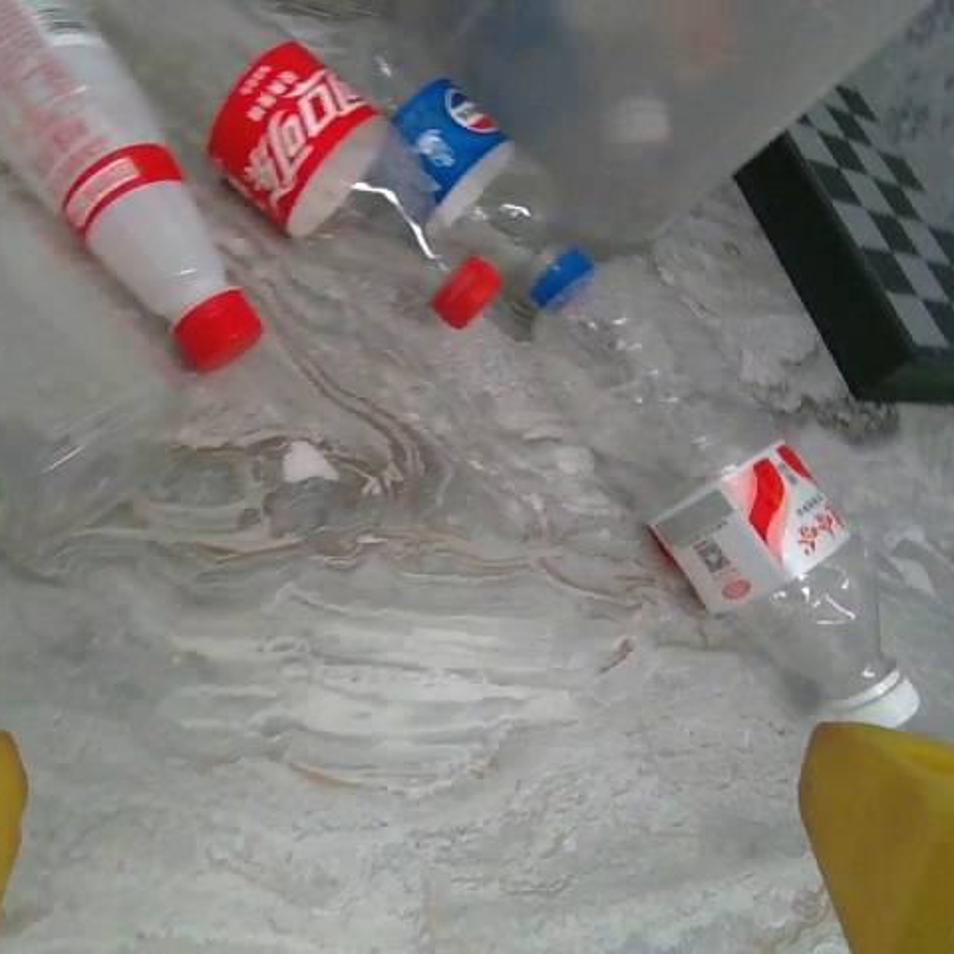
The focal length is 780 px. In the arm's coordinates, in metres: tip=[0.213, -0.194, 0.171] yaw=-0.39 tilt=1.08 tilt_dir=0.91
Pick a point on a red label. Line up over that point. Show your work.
Red label: pixel (291, 130)
Spot straight below the gripper: (152, 879)
Offset right in the picture ≈ -0.003 m
Offset up in the picture ≈ 0.254 m
Picture right, in the arm's axes = (cos(yaw), sin(yaw)) = (cos(-0.39), sin(-0.39)) = (0.925, -0.380)
Picture up, in the arm's axes = (-sin(yaw), cos(yaw)) = (0.380, 0.925)
Move = offset right × picture right + offset up × picture up = -0.003 × (0.925, -0.380) + 0.254 × (0.380, 0.925) = (0.094, 0.236) m
New position = tip + move = (0.213, -0.194) + (0.094, 0.236) = (0.307, 0.042) m
Distance to move = √(0.094² + 0.236²) = 0.254 m
Lined up to begin with (within 0.02 m)? 0.254 ≥ 0.02, so no
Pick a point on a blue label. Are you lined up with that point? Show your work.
Blue label: pixel (450, 136)
Spot straight below the gripper: (152, 879)
Offset right in the picture ≈ 0.066 m
Offset up in the picture ≈ 0.291 m
Picture right, in the arm's axes = (cos(yaw), sin(yaw)) = (cos(-0.39), sin(-0.39)) = (0.925, -0.380)
Picture up, in the arm's axes = (-sin(yaw), cos(yaw)) = (0.380, 0.925)
Move = offset right × picture right + offset up × picture up = 0.066 × (0.925, -0.380) + 0.291 × (0.380, 0.925) = (0.172, 0.244) m
New position = tip + move = (0.213, -0.194) + (0.172, 0.244) = (0.385, 0.050) m
Distance to move = √(0.172² + 0.244²) = 0.299 m
Lined up (within 0.02 m)? 0.299 ≥ 0.02, so no
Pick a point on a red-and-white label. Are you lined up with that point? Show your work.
Red-and-white label: pixel (756, 521)
Spot straight below the gripper: (152, 879)
Offset right in the picture ≈ 0.202 m
Offset up in the picture ≈ 0.132 m
Picture right, in the arm's axes = (cos(yaw), sin(yaw)) = (cos(-0.39), sin(-0.39)) = (0.925, -0.380)
Picture up, in the arm's axes = (-sin(yaw), cos(yaw)) = (0.380, 0.925)
Move = offset right × picture right + offset up × picture up = 0.202 × (0.925, -0.380) + 0.132 × (0.380, 0.925) = (0.237, 0.045) m
New position = tip + move = (0.213, -0.194) + (0.237, 0.045) = (0.450, -0.149) m
Distance to move = √(0.237² + 0.045²) = 0.241 m
Lined up (within 0.02 m)? 0.241 ≥ 0.02, so no
